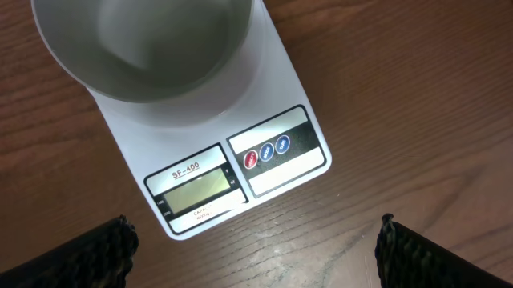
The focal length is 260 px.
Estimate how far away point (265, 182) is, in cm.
21.5
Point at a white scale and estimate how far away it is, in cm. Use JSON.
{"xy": [221, 152], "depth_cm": 20.8}
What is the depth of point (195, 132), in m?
0.204
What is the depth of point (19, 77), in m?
0.218
